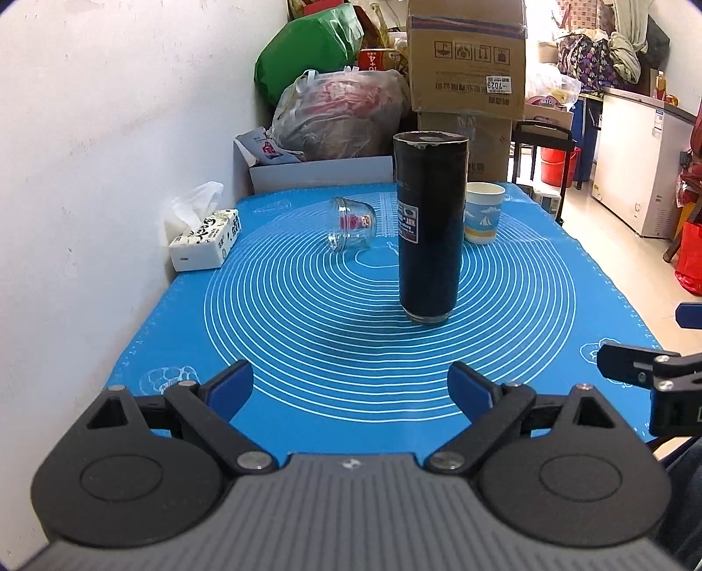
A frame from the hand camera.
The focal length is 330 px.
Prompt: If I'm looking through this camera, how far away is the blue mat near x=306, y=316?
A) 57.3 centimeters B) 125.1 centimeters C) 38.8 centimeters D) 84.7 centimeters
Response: C)

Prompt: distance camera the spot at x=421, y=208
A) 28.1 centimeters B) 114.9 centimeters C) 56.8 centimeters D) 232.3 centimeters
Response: A)

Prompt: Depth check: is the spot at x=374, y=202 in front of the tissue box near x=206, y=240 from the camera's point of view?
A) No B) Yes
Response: A)

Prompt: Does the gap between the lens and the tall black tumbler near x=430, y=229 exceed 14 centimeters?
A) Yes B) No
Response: A)

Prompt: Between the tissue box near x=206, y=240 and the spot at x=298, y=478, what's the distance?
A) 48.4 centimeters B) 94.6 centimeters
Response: A)

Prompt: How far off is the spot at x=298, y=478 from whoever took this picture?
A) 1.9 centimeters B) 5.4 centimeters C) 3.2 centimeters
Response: B)

